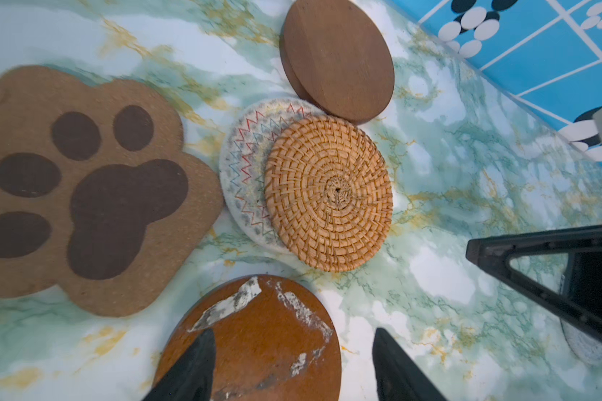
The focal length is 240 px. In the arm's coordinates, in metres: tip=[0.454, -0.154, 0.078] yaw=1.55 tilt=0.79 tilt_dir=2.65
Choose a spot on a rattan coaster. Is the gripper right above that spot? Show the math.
Rattan coaster: at (329, 194)
Spot straight below the gripper: (252, 315)
Offset right in the image ~ 0.052 m
Offset up in the image ~ 0.072 m
Image right, in the arm's axes = (cos(yaw), sin(yaw)) = (cos(1.55), sin(1.55)) = (0.021, 1.000)
Image up, in the arm's axes = (-sin(yaw), cos(yaw)) = (-1.000, 0.021)
Move = offset right * image right + offset up * image up = 0.052 * (0.021, 1.000) + 0.072 * (-1.000, 0.021) = (-0.071, 0.054) m
New position = tip + move = (0.454, -0.154) + (-0.071, 0.054) = (0.383, -0.100) m
Distance to move = sqrt((-0.071)**2 + 0.054**2) = 0.089 m
Lined up (within 0.02 m)? 0.089 >= 0.02, so no
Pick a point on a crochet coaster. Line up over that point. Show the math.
Crochet coaster: at (246, 169)
Spot straight below the gripper: (252, 315)
Offset right in the image ~ -0.007 m
Offset up in the image ~ 0.084 m
Image right, in the arm's axes = (cos(yaw), sin(yaw)) = (cos(1.55), sin(1.55)) = (0.021, 1.000)
Image up, in the arm's axes = (-sin(yaw), cos(yaw)) = (-1.000, 0.021)
Move = offset right * image right + offset up * image up = -0.007 * (0.021, 1.000) + 0.084 * (-1.000, 0.021) = (-0.084, -0.005) m
New position = tip + move = (0.454, -0.154) + (-0.084, -0.005) = (0.370, -0.159) m
Distance to move = sqrt((-0.084)**2 + (-0.005)**2) = 0.084 m
Lined up already (within 0.02 m)? 0.084 >= 0.02, so no
